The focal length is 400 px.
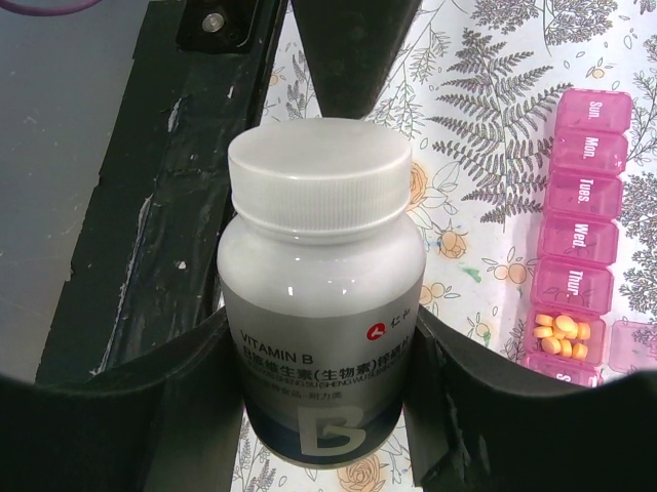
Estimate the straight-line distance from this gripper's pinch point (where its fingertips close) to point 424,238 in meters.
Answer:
0.141

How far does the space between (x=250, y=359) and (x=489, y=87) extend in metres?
0.277

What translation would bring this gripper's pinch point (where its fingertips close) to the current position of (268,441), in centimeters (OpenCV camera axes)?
(-1.5, 3.3, -3.9)

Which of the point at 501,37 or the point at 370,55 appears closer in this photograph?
the point at 370,55

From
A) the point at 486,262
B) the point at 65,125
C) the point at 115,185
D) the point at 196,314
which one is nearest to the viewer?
the point at 486,262

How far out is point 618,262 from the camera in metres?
0.245

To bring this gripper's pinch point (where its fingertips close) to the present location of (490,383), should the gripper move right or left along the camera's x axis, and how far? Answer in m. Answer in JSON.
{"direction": "right", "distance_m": 0.029}

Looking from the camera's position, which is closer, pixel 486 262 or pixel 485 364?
pixel 485 364

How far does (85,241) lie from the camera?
0.319 metres

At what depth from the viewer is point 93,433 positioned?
5.1 cm

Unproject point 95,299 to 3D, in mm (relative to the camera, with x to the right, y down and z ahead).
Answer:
(-177, 37, 304)

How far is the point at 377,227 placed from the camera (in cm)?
7.9

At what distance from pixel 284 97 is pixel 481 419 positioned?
302mm

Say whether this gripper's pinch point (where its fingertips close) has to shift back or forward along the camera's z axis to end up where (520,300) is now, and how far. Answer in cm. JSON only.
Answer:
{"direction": "forward", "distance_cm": 10.1}

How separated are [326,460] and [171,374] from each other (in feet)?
0.175

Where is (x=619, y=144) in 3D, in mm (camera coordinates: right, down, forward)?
(175, -64, 240)

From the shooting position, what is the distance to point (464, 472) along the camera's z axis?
73 millimetres

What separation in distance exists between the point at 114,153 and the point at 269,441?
1.019ft

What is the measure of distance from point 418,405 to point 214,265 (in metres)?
0.220

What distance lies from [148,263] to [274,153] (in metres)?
0.260

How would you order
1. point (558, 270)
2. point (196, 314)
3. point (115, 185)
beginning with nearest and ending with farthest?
point (558, 270), point (196, 314), point (115, 185)

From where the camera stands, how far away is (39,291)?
12.43 inches

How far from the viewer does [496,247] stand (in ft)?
0.855

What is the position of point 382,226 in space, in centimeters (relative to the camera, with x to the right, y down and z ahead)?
(1.1, -0.5, 8.0)

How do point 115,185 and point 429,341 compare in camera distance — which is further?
point 115,185

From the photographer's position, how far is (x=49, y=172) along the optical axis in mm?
345

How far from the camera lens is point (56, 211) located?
33.3 centimetres
